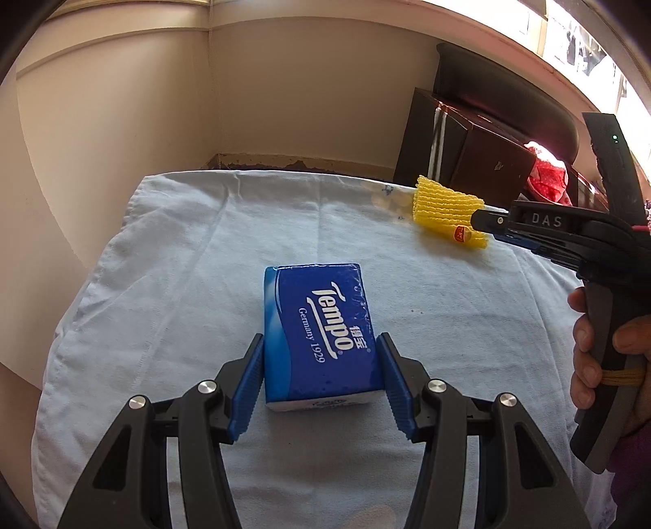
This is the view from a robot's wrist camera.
### How far does point (183,173) lie from the point of view of this shot, in millimeters?
210

### Find the distance between point (297,178) and point (452,195). Measure in millimeters.
148

### Give me the direct distance from point (353,173) to point (183,173). Measure in millimeters.
1140

### Guess how far point (215,126) is from the lens. Measure in millimeters.
1043

### Measure the straight-line distance from point (246,418) to point (415,350). Measure in millimeters.
103

